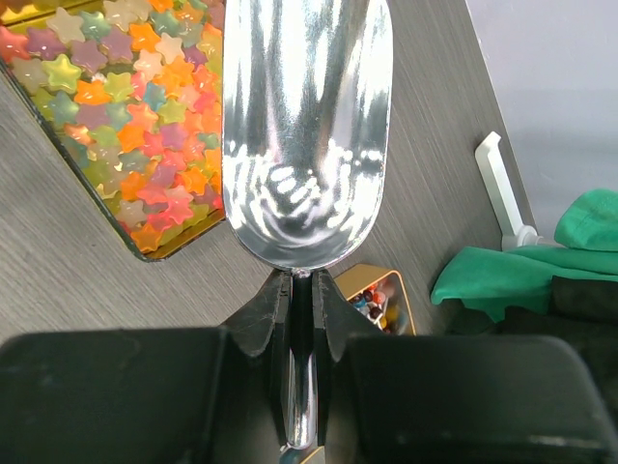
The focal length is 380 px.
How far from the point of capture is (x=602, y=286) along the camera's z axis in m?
0.31

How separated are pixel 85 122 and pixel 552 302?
0.41 meters

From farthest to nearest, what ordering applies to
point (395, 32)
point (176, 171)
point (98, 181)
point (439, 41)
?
point (439, 41) → point (395, 32) → point (176, 171) → point (98, 181)

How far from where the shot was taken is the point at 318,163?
130 mm

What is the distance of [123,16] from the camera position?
10.45 inches

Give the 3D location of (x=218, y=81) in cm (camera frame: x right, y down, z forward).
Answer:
(-7.4, -12.1, 30.3)

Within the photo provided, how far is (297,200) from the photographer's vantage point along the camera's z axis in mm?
131

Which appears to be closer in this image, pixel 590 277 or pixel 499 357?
pixel 499 357

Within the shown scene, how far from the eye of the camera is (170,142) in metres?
0.29

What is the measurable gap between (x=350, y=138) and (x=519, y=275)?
1.113ft

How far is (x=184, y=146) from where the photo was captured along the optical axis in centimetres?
29.1

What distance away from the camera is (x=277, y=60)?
12.3 cm

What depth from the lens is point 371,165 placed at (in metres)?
0.13

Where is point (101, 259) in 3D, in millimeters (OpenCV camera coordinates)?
(-152, 20, 274)

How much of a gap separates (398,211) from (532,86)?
26.7 cm

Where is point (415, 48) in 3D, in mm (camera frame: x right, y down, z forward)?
(125, -217, 447)

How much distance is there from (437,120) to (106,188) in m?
0.39

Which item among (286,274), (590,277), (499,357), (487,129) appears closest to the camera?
(499,357)

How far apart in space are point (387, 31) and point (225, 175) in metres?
0.07

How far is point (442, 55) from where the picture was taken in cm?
47.6

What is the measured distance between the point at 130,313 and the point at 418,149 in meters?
0.36

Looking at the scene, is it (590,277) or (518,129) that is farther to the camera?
(518,129)

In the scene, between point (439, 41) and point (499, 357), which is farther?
point (439, 41)
